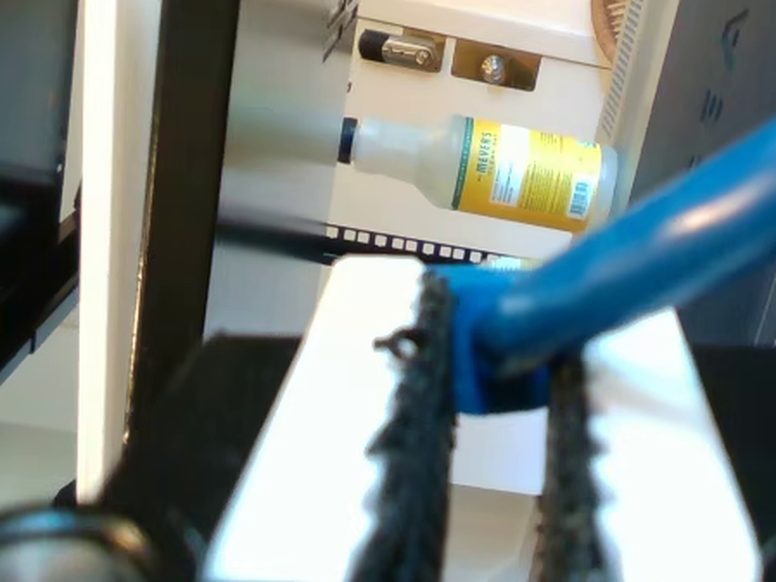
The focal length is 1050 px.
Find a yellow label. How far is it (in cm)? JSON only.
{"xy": [533, 177], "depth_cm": 73.2}
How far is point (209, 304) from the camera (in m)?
0.27
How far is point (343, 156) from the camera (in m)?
0.73
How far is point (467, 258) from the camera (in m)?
0.94
